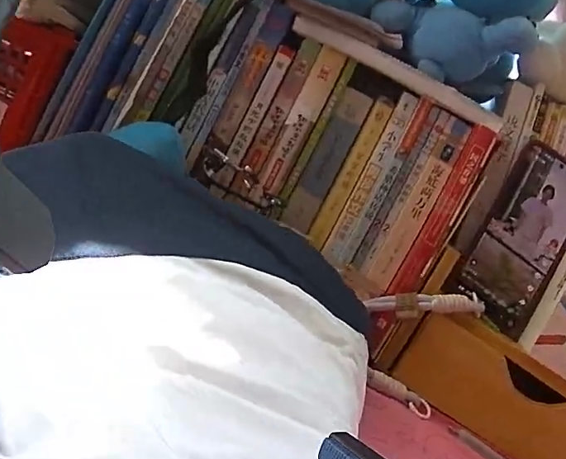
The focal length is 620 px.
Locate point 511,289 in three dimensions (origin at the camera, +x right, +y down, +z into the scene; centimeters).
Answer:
(20.5, 4.8, 52.7)

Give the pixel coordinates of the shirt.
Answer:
[102, 353]

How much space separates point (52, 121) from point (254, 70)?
186 millimetres

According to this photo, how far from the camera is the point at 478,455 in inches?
18.61

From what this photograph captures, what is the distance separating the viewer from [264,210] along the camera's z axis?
535 mm

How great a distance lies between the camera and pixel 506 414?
0.492 m

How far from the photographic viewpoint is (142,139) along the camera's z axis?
1.615ft

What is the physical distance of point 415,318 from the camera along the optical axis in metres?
0.509

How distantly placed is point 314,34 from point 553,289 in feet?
0.985

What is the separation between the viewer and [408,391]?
49.3 centimetres

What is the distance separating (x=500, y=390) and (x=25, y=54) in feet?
1.665

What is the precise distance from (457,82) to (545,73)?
9.5 cm

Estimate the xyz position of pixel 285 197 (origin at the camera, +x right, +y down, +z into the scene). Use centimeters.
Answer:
(0.3, -2.8, 55.7)

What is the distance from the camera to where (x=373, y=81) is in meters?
0.544

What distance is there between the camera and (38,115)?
52.4cm
